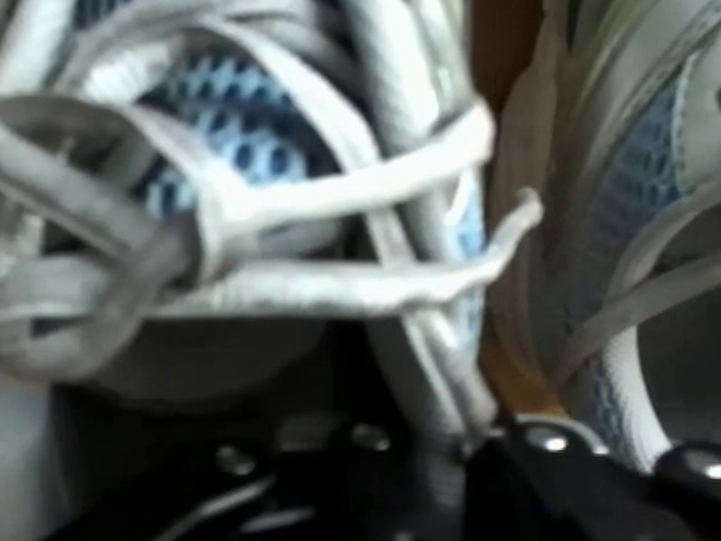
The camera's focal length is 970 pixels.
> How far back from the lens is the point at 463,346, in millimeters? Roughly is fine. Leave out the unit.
128
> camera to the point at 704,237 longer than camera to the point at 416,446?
Yep
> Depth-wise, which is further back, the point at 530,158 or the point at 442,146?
point at 530,158
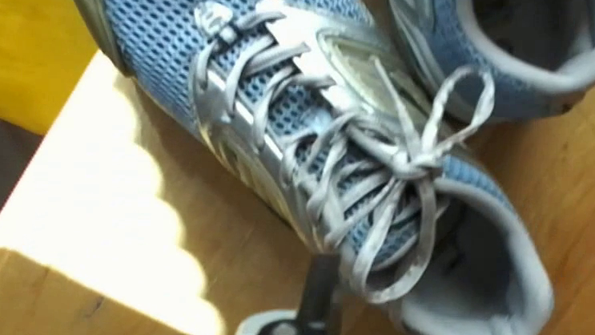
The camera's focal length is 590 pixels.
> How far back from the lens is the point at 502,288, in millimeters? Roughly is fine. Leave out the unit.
271
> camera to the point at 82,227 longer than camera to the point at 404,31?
Yep
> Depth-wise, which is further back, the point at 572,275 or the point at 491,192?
point at 572,275
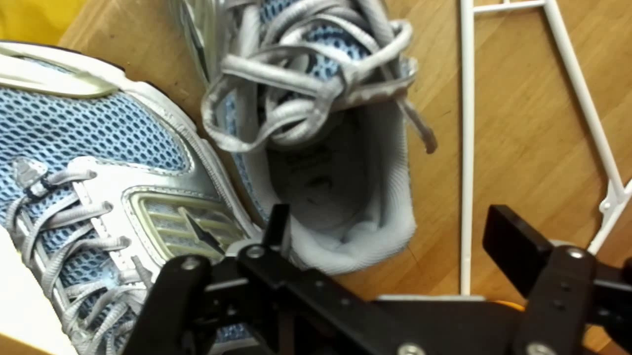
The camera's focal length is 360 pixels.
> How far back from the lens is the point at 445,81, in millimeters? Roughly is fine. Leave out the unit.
239
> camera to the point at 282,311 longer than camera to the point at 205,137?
Nope
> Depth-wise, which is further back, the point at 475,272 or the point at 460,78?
point at 475,272
